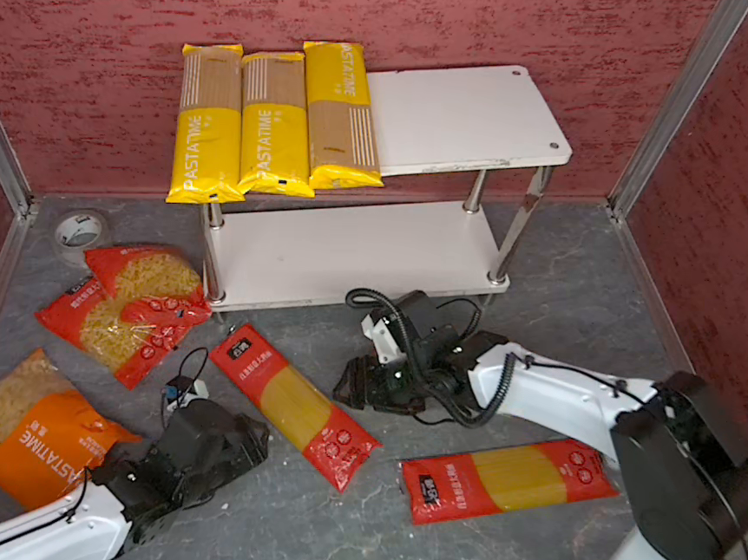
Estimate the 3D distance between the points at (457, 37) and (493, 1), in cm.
7.3
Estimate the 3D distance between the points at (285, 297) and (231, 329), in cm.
10.2
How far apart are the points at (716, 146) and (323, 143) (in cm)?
67.6
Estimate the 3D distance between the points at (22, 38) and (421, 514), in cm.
92.8
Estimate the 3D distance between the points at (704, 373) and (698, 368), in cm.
1.8
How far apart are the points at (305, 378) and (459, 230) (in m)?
0.403
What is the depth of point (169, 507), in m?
0.643
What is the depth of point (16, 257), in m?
1.158
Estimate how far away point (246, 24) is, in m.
0.970
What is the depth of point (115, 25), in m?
0.978
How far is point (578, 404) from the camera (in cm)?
54.1
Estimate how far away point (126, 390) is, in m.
0.955
